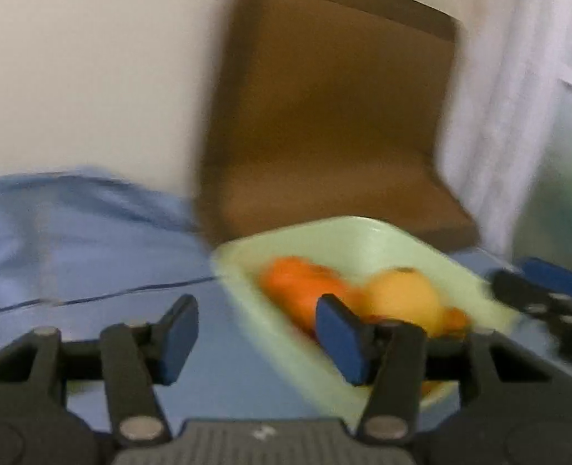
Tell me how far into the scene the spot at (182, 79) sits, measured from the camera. It's roughly 0.366m from the lens.
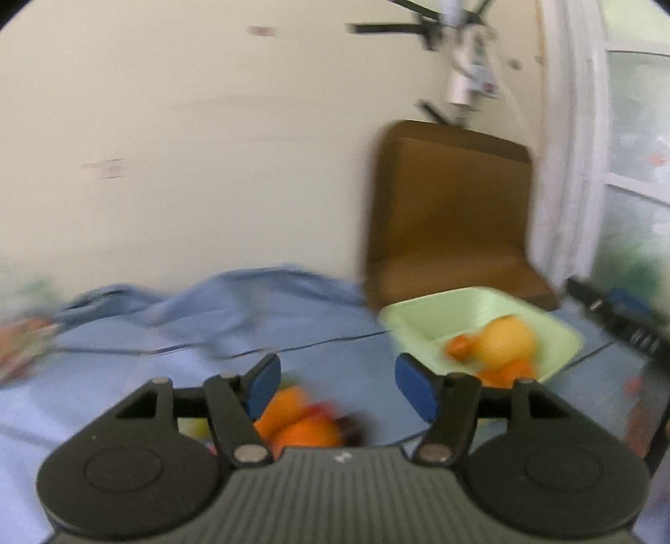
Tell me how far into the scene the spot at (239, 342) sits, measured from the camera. It's roughly 0.348m from the lens.
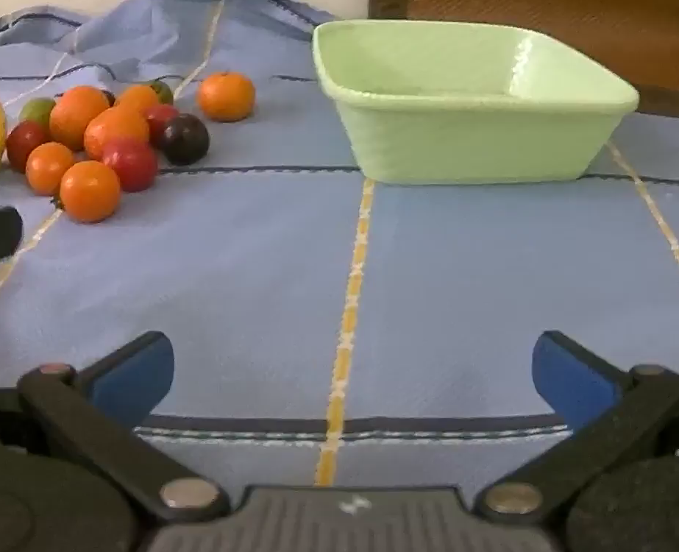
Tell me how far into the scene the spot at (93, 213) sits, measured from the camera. It's roughly 0.243m from the lens.
